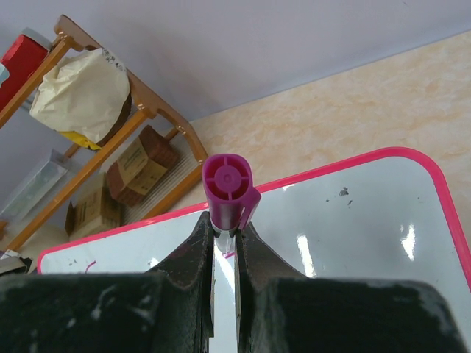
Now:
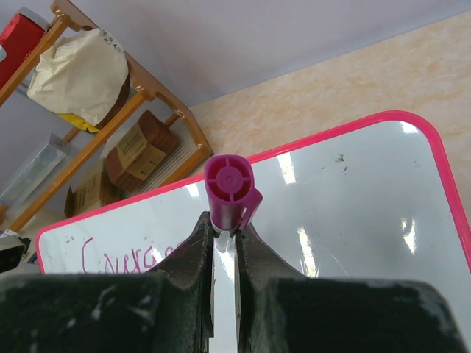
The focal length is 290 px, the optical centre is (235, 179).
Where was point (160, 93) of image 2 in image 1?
[161, 110]
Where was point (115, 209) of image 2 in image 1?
[119, 234]
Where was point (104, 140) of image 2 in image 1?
[106, 157]
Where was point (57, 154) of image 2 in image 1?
[58, 171]
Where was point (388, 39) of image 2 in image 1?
[386, 58]
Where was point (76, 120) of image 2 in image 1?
[78, 138]
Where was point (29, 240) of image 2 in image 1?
[30, 260]
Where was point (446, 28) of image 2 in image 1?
[443, 49]
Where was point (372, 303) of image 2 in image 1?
on the gripper
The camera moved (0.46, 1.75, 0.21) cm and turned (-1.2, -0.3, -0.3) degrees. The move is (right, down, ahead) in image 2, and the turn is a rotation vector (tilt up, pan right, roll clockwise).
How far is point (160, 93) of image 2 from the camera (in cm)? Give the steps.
Match in image 1: (161, 110)
Lens distortion: small
With the camera's turn undone = (161, 110) rotated by (1.2, 0.3, 0.3) degrees = (163, 103)
Parallax in y = 103 - 93 = 10 px
Pixels from centre = 103 - 179 = -76 px
Depth = (focal length × move down - pixels from centre × move ahead) / parallax = (290 × 1.75 - (-76) × 0.21) / 10 = (507.5 - (-15.96)) / 10 = 523.46 / 10 = 52.3 cm
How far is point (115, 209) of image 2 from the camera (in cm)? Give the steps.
Match in image 1: (119, 234)
Lens distortion: small
With the camera's turn undone = (119, 234) rotated by (1.2, 0.3, 0.3) degrees = (121, 227)
Parallax in y = 227 - 209 = 18 px
Pixels from centre = 227 - 179 = 48 px
Depth = (focal length × move down - pixels from centre × move ahead) / parallax = (290 × 1.75 - 48 × 0.21) / 18 = (507.5 - 10.08) / 18 = 497.42 / 18 = 27.6 cm
